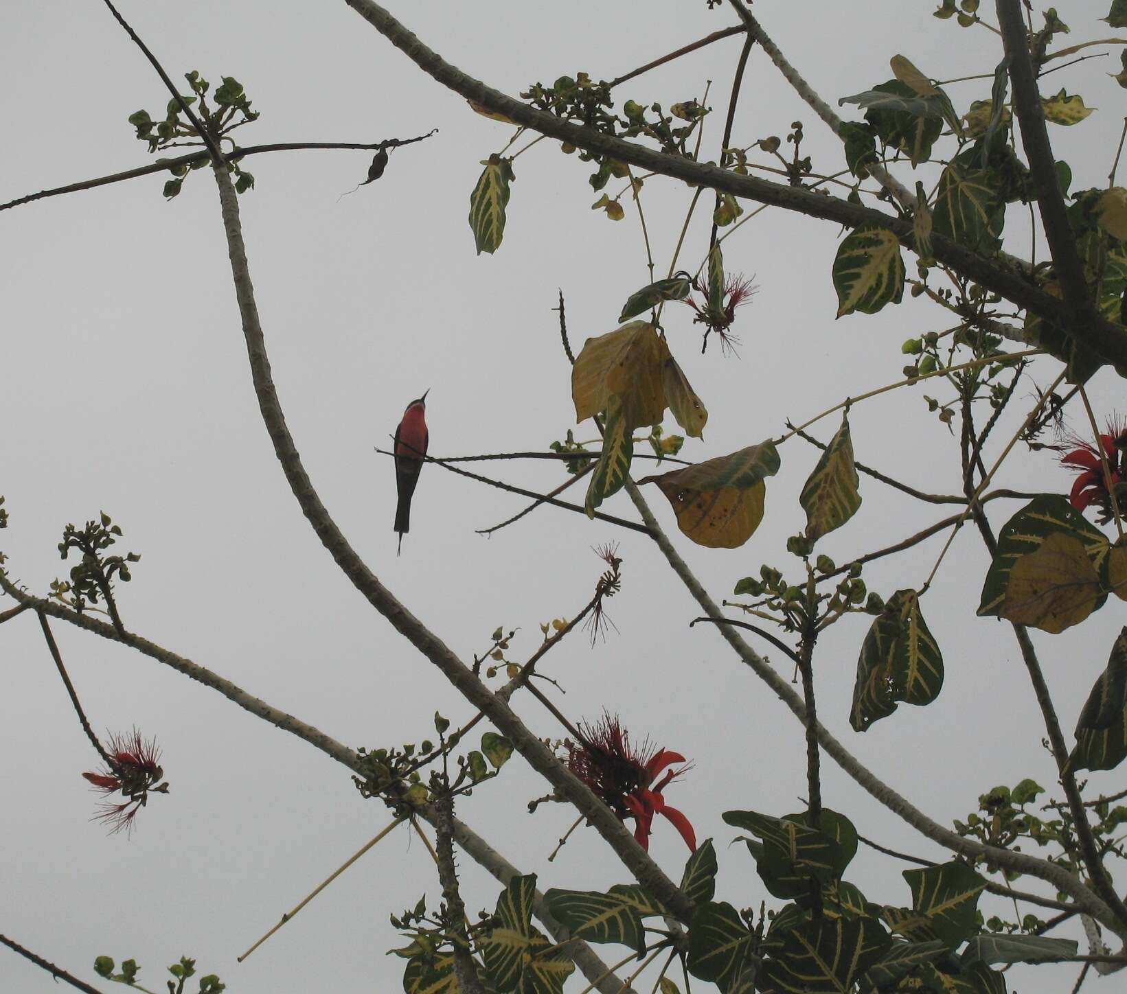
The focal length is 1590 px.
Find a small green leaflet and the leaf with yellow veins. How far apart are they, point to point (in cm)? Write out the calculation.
Small green leaflet: at (832, 487), depth ≈ 239.3 cm
Leaf with yellow veins: at (720, 495), depth ≈ 235.1 cm
Gap in the image plane ≈ 17.3 cm
Depth gap = 239.3 − 235.1 = 4.2 cm
Straight-line distance = √(gap in the image plane² + depth gap²) = √(17.3² + 4.2²) = 17.8 cm
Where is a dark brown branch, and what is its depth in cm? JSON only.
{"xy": [533, 493], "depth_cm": 252.0}
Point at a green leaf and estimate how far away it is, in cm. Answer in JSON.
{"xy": [896, 663], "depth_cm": 241.0}
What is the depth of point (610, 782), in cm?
327.2
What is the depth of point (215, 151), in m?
2.97
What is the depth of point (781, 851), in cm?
222.8
